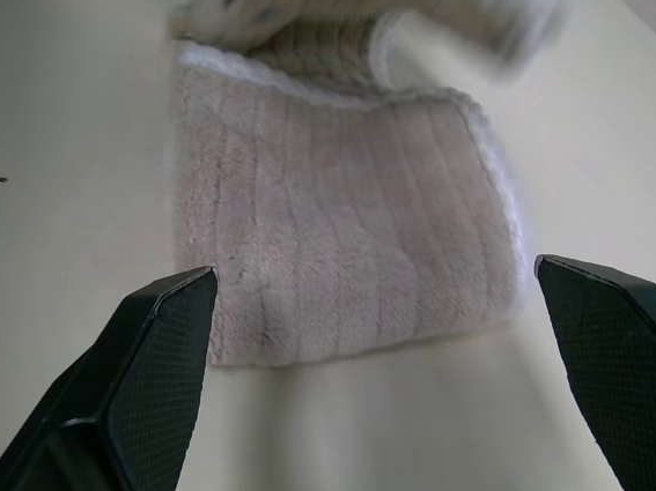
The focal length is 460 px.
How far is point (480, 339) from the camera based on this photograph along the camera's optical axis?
154 mm

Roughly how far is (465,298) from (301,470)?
2.92 inches

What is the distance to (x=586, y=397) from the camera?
0.083 meters

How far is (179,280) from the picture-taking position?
0.088 m

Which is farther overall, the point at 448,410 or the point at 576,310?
the point at 448,410

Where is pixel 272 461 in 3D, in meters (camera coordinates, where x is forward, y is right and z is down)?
(0.122, -0.015, 0.059)

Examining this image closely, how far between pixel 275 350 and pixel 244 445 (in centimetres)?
2.7

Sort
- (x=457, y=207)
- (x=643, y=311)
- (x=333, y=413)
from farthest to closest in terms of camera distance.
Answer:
(x=457, y=207)
(x=333, y=413)
(x=643, y=311)

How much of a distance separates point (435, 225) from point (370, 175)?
1.30 inches

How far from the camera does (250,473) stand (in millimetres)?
119

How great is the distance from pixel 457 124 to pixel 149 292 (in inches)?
5.75

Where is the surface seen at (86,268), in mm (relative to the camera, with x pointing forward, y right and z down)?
(136, -72, 7)

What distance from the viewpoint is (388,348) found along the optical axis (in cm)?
14.4

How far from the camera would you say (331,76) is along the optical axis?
203mm

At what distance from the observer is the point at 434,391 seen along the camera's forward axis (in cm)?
14.2

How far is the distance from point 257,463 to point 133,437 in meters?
0.068

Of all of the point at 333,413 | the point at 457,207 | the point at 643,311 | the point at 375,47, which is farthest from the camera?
the point at 375,47

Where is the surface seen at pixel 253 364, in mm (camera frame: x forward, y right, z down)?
(131, -21, 34)

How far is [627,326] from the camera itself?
7.1cm

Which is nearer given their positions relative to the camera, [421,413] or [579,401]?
[579,401]

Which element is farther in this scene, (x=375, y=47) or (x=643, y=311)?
(x=375, y=47)

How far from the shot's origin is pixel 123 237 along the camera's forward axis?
14.2 cm

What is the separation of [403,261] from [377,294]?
0.59 inches
